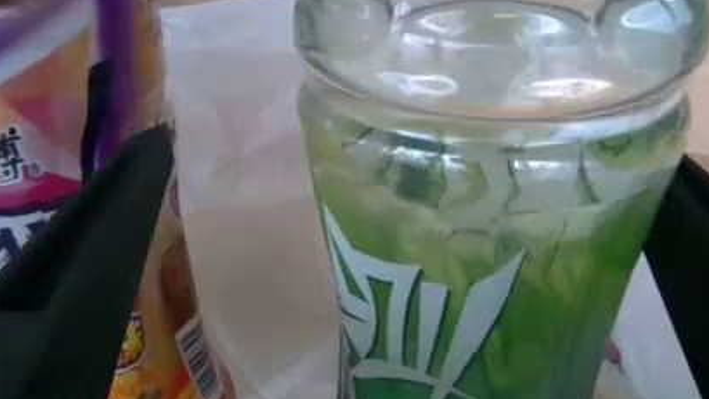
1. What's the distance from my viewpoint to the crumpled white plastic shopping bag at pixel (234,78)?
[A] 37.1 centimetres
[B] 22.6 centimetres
[B]
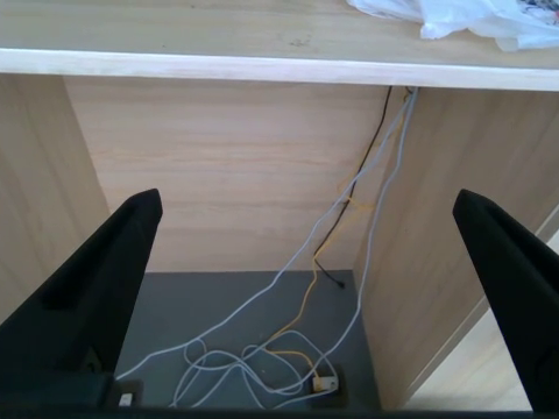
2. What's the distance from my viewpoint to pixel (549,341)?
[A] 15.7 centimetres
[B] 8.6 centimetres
[B]
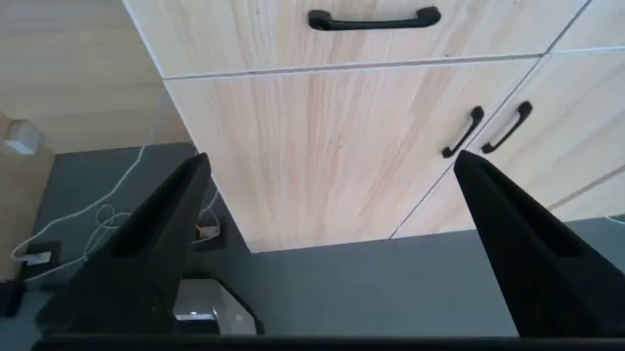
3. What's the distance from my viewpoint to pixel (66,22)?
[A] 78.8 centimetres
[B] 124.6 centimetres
[A]
